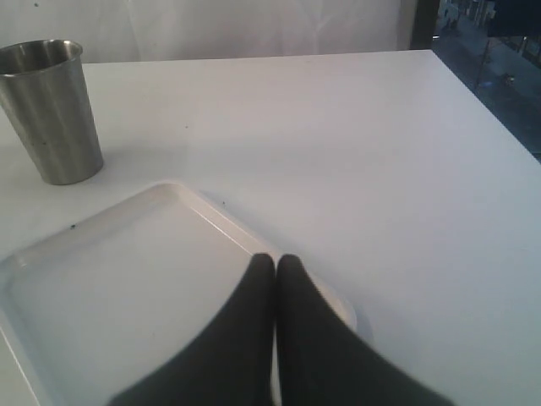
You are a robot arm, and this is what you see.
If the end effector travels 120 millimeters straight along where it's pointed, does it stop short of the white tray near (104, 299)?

Yes.

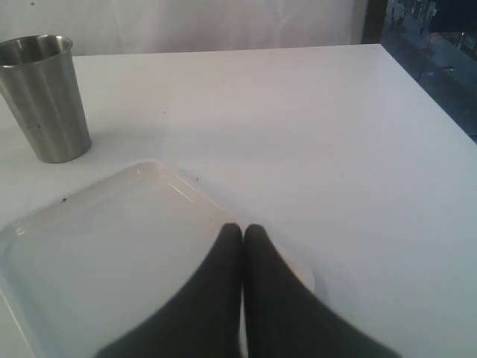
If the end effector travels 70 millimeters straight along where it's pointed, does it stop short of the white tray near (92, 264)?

Yes.

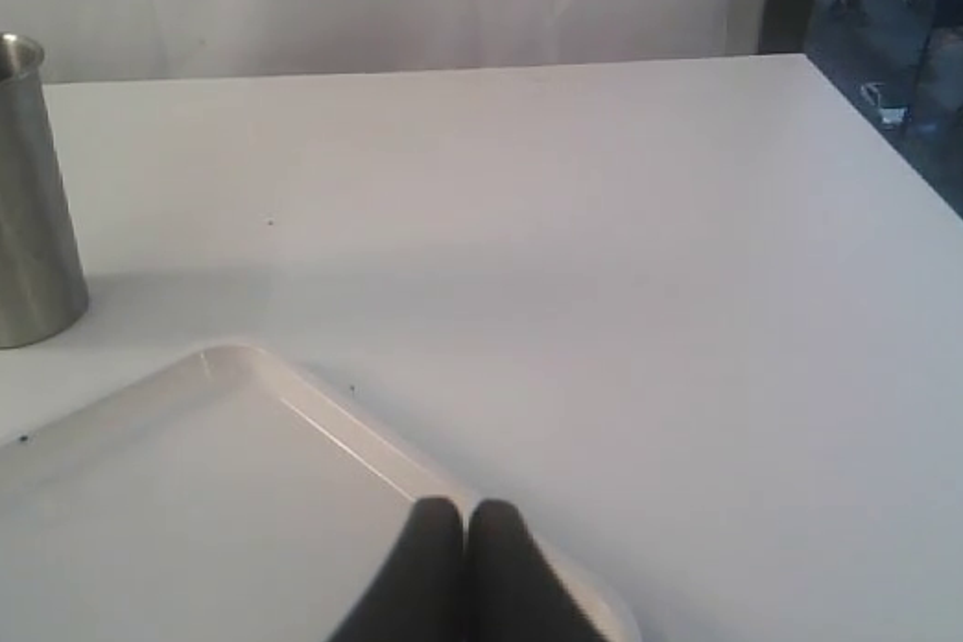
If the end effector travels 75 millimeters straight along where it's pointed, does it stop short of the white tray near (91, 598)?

Yes.

